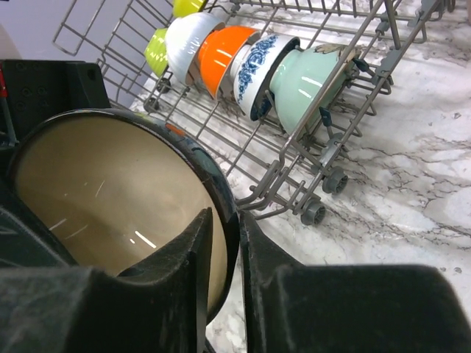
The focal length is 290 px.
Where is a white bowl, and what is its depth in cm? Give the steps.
Position in the image: (260, 60)
Edge pixels: (241, 109), (275, 33)
Size in pixels = √((275 − 241)² + (109 − 33)²) = 83 px
Actual size ≈ 9.8 cm
Distance = focal length × actual size / size in pixels = 290 × 9.8 / 83 = 34.2 cm
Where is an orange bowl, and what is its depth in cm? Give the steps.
Position in the image: (221, 45)
Edge pixels: (202, 80), (241, 25)
Size in pixels = √((241 − 202)² + (80 − 25)²) = 67 px
Actual size ≈ 9.3 cm
Distance = focal length × actual size / size in pixels = 290 × 9.3 / 67 = 40.3 cm
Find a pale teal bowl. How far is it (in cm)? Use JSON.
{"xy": [303, 71], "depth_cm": 28.5}
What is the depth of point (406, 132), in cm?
34.2
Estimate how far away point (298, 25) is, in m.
0.49
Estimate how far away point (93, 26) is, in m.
0.65
